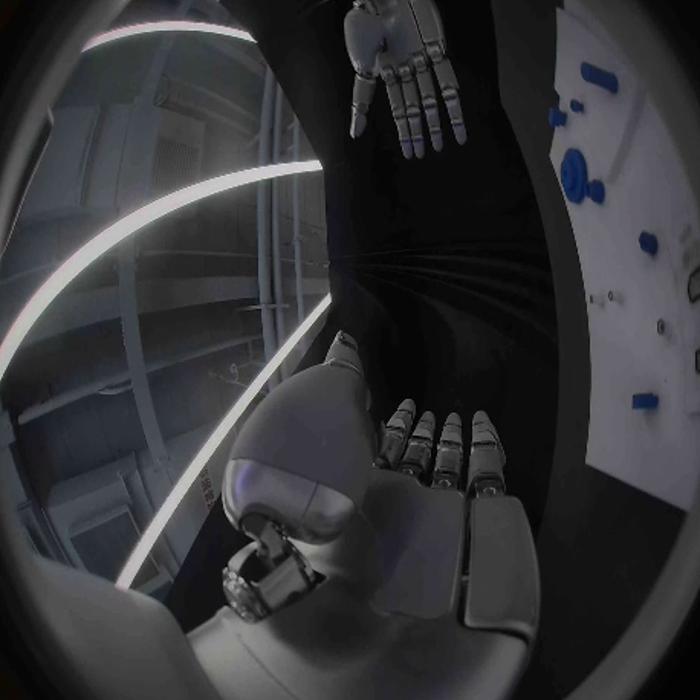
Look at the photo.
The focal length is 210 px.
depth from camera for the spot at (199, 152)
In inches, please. 58.2 inches
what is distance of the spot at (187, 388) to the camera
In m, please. 1.673 metres
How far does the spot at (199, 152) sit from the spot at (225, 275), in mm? 1185 millimetres
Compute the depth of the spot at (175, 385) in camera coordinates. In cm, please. 157.4 centimetres
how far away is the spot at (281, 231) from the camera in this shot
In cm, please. 200.6 centimetres
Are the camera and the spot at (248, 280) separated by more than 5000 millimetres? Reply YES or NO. NO
